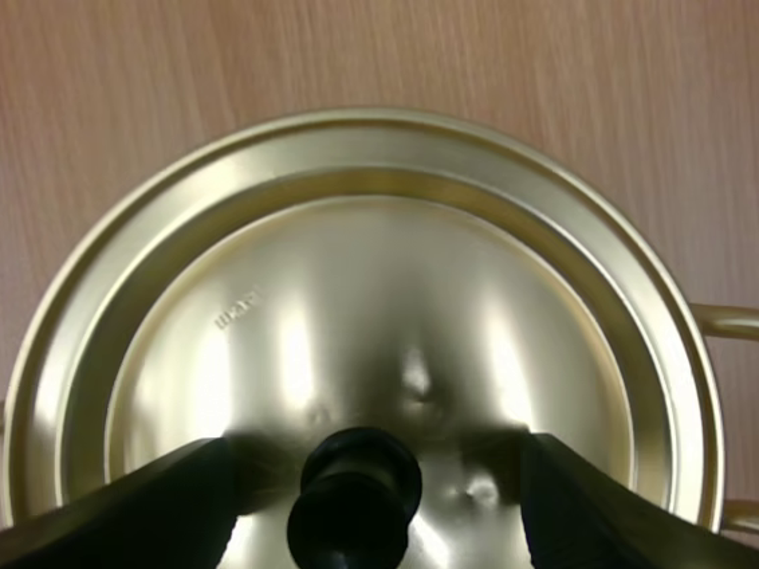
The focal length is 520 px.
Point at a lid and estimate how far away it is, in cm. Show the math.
Pixel: (401, 274)
Endpoints: (14, 377), (711, 377)
Span in the image = 711 - 14 = 697 px
Real span ≈ 17.1 cm
Depth = focal length * real span / span in the image = 520 * 17.1 / 697 = 12.8 cm
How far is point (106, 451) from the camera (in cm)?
13.4
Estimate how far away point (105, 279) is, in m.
0.126
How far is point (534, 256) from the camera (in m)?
0.134
